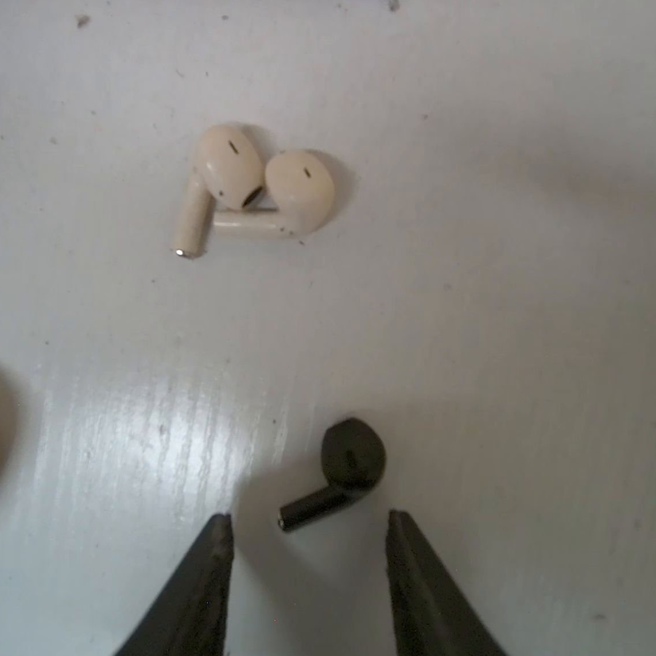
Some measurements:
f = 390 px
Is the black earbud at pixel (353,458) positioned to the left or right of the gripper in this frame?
right
